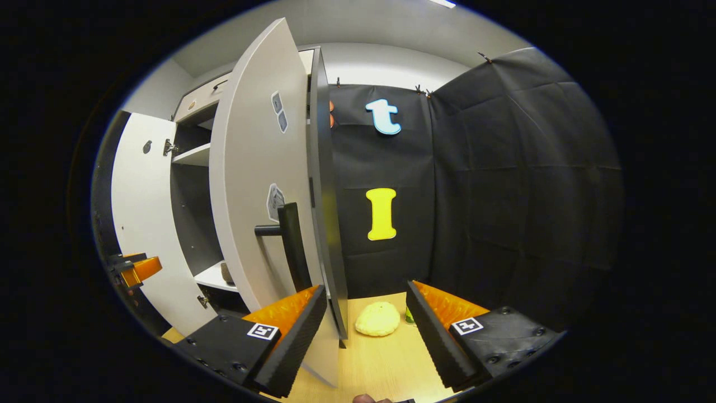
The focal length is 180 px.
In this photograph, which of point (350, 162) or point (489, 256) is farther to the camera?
point (350, 162)

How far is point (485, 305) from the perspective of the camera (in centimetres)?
61.9

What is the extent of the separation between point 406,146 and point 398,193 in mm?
327

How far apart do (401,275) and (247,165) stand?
116.1 cm

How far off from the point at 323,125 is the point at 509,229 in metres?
0.821

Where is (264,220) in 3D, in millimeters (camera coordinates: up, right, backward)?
(-17, -94, -160)

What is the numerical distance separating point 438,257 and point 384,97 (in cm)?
123.1

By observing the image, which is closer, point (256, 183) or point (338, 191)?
point (256, 183)

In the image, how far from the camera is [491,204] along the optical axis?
26.04 inches

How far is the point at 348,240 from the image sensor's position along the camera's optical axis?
3.286ft

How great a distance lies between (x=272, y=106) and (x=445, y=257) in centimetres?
114.0

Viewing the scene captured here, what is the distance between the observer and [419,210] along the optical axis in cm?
105.0

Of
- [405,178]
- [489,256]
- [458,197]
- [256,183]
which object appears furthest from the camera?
[405,178]

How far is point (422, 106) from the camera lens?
100.9 centimetres

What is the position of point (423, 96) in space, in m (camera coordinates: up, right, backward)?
(0.894, 0.461, -1.009)

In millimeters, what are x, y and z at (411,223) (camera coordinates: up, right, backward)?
(-122, 317, -1050)

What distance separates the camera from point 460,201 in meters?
0.861

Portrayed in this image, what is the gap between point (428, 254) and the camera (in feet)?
3.572

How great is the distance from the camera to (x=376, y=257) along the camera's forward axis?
1.038 meters

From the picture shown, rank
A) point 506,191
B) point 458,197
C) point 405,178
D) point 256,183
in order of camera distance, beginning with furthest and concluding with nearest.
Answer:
1. point 405,178
2. point 458,197
3. point 506,191
4. point 256,183

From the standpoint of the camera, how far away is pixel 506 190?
57.2cm

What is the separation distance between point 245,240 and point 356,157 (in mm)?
914

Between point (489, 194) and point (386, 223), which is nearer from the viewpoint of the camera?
point (489, 194)
